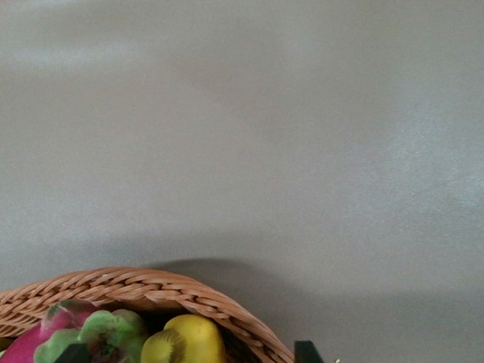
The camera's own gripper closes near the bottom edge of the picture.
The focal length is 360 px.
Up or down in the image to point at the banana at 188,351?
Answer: down
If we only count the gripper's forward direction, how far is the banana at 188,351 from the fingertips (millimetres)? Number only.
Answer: 26
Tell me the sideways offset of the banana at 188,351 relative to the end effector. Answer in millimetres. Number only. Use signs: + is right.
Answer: -4
